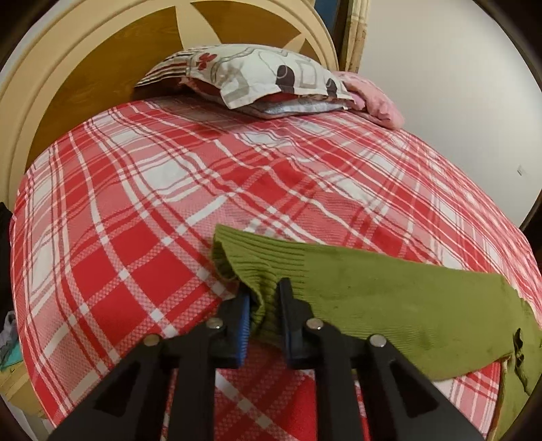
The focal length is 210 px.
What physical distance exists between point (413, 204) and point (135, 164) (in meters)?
0.362

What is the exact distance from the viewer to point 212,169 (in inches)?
7.67

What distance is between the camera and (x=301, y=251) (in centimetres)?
13.2

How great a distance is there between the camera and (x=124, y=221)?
13.5cm

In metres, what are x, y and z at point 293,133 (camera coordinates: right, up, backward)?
(0.048, 0.164, -0.323)

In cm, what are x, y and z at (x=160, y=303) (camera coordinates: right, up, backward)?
(-5.9, -4.1, -10.2)

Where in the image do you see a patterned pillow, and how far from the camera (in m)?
(257, 78), 0.234 m

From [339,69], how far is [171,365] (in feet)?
4.890

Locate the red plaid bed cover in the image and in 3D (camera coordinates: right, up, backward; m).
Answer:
(135,203), at (-0.109, 0.023, -0.149)

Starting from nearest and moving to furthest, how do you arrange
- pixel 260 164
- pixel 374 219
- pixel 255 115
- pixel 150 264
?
pixel 150 264 → pixel 374 219 → pixel 260 164 → pixel 255 115

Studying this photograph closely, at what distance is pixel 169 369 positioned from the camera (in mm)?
60

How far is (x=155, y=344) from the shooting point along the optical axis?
61 millimetres

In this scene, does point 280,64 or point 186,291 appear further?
point 280,64

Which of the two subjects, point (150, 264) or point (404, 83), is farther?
point (404, 83)

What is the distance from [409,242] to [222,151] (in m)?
0.226

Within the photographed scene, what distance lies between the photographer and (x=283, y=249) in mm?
131

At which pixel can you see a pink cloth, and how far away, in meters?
[372, 101], 0.614 meters

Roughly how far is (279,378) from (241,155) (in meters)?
0.213

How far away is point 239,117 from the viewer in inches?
13.49

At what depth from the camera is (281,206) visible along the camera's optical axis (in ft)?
0.561
